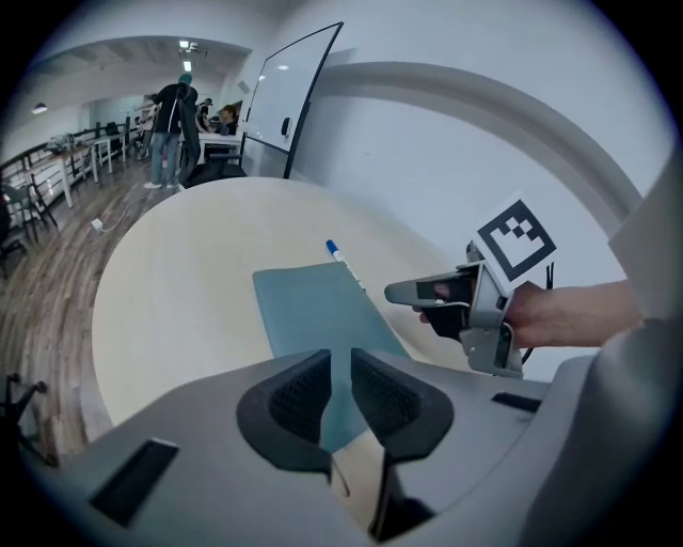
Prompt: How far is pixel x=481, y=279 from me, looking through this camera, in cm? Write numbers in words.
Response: Eleven centimetres

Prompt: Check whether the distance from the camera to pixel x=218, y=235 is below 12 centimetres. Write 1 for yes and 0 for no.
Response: 0

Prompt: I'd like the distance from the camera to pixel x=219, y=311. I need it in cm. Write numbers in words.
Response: Sixteen centimetres

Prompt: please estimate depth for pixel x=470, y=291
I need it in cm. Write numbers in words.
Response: Fourteen centimetres

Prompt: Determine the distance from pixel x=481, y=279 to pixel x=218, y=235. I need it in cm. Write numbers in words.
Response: Thirty-seven centimetres

